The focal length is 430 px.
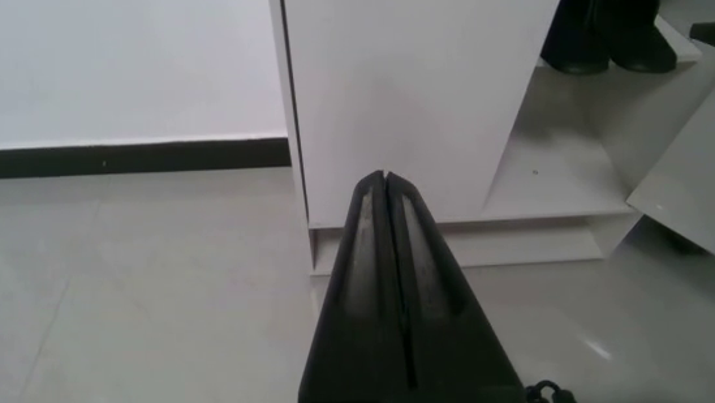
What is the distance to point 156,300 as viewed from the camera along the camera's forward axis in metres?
0.499

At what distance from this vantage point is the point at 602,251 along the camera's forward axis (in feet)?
1.851

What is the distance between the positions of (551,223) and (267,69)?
42.2 cm

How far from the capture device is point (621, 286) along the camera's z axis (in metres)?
0.545

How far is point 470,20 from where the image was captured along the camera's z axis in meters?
0.291

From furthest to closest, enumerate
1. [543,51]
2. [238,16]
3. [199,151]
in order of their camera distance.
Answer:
1. [199,151]
2. [238,16]
3. [543,51]

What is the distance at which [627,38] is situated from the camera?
1.243ft

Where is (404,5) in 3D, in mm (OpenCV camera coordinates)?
(30, -128, 278)

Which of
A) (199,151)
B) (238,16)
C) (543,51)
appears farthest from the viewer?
(199,151)

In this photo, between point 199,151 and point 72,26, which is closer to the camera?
point 72,26

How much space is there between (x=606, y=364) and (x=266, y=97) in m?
0.517

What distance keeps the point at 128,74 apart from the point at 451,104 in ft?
1.301

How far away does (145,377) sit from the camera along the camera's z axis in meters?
0.446

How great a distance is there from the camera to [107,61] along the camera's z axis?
492mm

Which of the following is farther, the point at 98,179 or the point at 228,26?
the point at 98,179

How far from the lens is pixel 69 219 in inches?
22.06

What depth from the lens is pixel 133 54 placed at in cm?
48.9

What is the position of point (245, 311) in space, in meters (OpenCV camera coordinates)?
(-0.134, 0.129, 0.496)

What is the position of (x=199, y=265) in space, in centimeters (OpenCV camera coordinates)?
(-20.0, 8.1, 53.0)

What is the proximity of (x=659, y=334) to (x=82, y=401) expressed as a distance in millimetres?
656

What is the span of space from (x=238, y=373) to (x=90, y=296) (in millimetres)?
211

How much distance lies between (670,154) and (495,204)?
0.168m

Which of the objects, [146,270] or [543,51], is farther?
[146,270]
